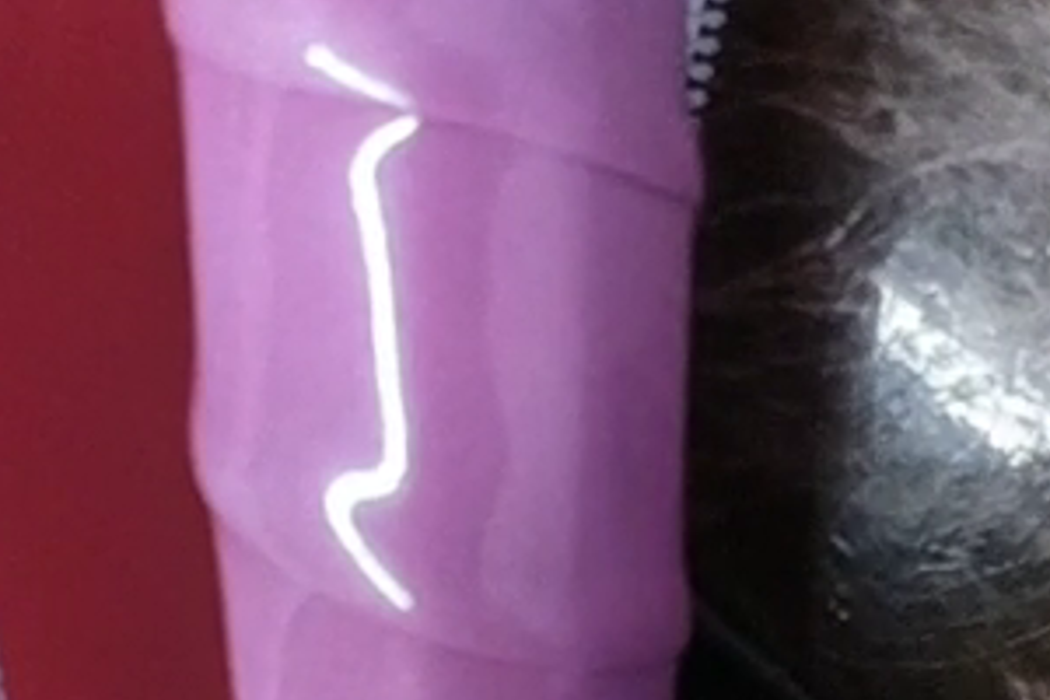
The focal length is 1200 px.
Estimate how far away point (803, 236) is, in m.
0.069
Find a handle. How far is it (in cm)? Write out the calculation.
Pixel: (418, 551)
Endpoints: (213, 521), (681, 501)
Span in the image = sqrt((681 - 213)^2 + (521 - 501)^2) = 468 px
Physical span: about 2.4 cm
Depth = focal length * physical span / span in the image = 1200 * 2.4 / 468 = 6.2 cm
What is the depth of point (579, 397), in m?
0.055
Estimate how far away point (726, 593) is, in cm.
8.0
